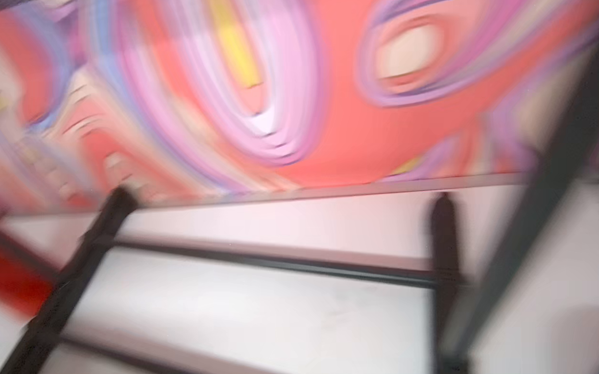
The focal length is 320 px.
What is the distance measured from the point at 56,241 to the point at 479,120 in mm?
767

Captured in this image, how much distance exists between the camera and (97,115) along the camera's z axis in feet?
1.665

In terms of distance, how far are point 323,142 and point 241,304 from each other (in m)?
0.256

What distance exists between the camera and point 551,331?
0.352 meters

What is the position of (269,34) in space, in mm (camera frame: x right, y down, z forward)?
(-40, -170, 404)

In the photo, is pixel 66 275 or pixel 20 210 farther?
pixel 20 210

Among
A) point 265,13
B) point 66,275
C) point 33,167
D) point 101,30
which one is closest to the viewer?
point 265,13

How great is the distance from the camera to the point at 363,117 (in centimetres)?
47.1

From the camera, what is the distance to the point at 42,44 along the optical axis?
1.415 ft

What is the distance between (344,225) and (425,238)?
0.107 meters

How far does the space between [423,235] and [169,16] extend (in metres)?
0.417

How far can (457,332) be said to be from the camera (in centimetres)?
26.3

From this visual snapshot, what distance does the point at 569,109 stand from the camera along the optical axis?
119 mm

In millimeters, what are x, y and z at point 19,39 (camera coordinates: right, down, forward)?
(-397, -196, 427)

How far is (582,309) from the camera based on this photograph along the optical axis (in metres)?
0.362

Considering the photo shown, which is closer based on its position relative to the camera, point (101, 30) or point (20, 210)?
point (101, 30)

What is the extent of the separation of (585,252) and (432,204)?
16.1 centimetres

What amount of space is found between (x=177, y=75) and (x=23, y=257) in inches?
13.20

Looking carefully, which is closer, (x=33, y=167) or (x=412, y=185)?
(x=412, y=185)

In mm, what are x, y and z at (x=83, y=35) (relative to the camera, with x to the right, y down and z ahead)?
(-294, -191, 420)

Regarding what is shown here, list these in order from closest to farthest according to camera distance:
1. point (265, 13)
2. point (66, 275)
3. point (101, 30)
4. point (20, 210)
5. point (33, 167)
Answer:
point (265, 13)
point (101, 30)
point (66, 275)
point (33, 167)
point (20, 210)

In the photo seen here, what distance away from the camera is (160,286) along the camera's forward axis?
480 millimetres

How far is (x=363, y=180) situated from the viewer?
547 mm
